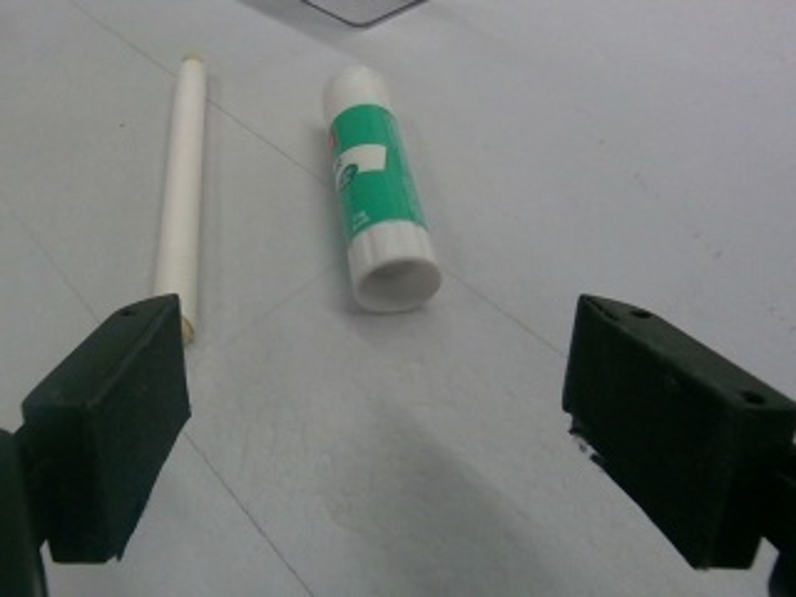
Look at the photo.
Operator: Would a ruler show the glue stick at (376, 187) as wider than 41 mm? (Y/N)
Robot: N
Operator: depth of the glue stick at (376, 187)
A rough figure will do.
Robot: I'd say 6 in.
